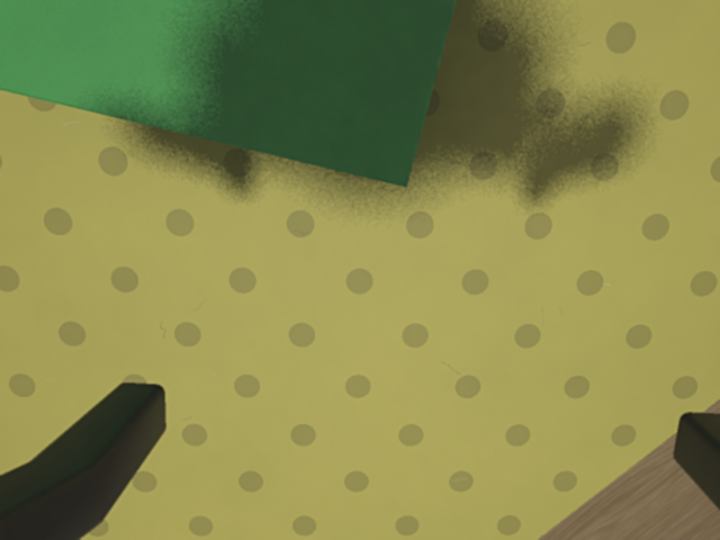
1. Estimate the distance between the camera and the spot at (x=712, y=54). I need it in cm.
22.6 centimeters.
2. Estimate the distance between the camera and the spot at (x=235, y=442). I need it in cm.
26.7 centimeters.
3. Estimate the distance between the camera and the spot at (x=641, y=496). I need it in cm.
137.0 centimeters.
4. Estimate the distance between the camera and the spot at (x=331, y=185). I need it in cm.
23.6 centimeters.
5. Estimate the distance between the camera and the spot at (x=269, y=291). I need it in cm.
24.8 centimeters.
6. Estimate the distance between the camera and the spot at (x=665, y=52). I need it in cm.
22.5 centimeters.
